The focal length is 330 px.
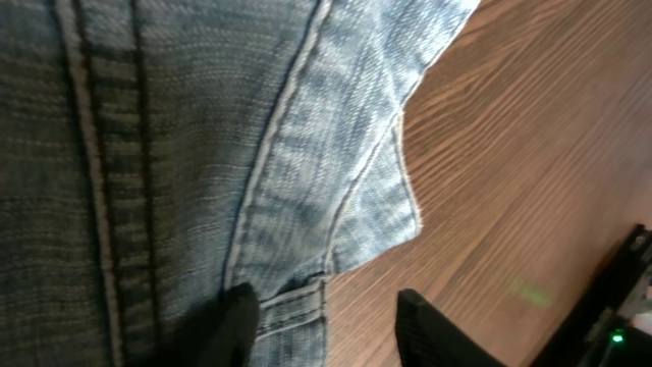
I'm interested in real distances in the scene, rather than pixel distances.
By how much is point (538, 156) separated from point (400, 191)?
0.409 ft

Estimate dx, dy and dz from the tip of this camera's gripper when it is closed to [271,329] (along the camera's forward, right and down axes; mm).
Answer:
(37, -21, 24)

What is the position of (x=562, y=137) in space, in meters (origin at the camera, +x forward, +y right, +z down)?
(0.224, 0.161, -0.032)

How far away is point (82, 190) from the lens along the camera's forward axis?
8.5 cm

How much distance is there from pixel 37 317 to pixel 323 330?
10.2 centimetres

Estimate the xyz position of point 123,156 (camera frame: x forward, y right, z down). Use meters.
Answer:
(0.088, -0.055, -0.007)

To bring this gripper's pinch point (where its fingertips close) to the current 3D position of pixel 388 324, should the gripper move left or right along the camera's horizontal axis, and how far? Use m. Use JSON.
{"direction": "right", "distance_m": 0.034}

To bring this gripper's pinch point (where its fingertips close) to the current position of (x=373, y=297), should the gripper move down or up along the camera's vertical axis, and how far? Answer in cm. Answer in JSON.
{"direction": "down", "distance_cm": 2.2}

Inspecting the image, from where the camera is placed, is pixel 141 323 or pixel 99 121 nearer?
pixel 99 121

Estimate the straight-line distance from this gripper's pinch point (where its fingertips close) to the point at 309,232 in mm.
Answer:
35

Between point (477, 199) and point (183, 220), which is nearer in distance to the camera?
point (183, 220)

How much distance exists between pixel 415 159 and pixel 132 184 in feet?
0.37

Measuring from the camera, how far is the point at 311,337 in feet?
0.47

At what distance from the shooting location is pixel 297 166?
0.12 meters

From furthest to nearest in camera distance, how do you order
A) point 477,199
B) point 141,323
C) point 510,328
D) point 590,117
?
point 510,328 → point 590,117 → point 477,199 → point 141,323

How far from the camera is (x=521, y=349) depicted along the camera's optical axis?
289 mm

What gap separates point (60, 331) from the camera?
0.300 ft

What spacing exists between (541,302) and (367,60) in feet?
0.93

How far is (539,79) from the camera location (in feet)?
0.62

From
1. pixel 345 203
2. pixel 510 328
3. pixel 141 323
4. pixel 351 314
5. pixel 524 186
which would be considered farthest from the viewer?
pixel 510 328

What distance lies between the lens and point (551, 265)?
27.5 centimetres

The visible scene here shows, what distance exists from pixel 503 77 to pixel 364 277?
0.411 ft

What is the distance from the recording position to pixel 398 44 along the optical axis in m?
0.13

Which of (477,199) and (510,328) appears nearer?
(477,199)

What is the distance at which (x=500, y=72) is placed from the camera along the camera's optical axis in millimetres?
168

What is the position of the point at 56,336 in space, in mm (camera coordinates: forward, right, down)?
(91, -75, 42)

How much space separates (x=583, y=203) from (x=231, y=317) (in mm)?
313
